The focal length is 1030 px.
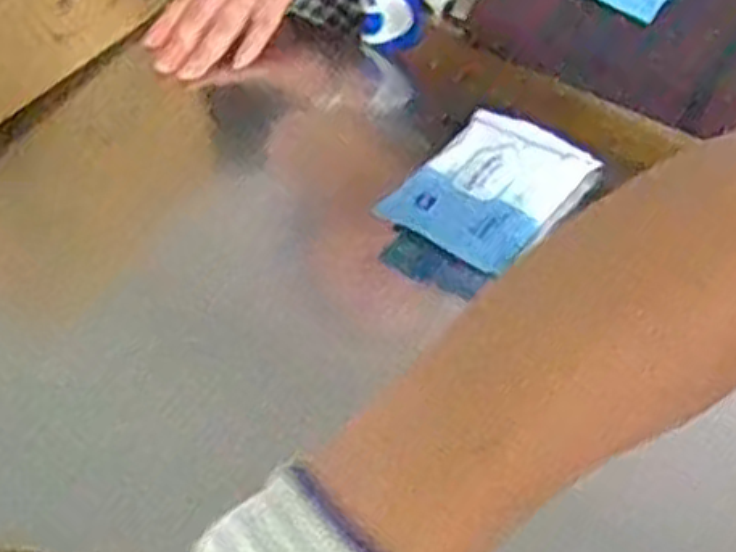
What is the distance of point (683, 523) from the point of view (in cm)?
50.4

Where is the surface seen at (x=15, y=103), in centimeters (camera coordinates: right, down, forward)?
(-25.7, -12.4, 78.0)

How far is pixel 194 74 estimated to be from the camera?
84.6 centimetres

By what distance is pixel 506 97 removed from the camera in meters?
0.81

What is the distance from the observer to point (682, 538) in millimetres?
505

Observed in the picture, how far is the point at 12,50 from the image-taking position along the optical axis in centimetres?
76.6

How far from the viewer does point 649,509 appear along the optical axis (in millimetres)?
507

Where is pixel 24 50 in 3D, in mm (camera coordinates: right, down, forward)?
(-249, -162, 781)

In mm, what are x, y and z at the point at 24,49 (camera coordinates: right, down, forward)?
(-249, -164, 782)

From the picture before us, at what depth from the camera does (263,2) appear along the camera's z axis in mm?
849

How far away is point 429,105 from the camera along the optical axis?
34.34 inches

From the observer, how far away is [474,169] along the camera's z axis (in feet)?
2.31
